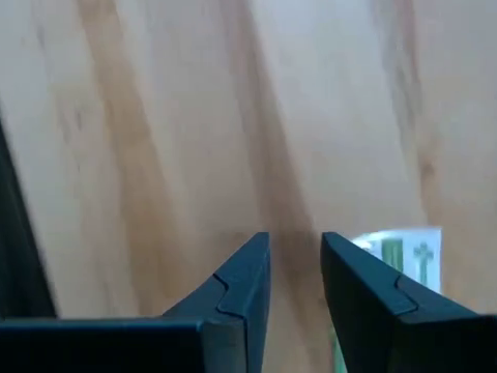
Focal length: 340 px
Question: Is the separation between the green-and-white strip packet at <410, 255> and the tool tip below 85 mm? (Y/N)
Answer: Y

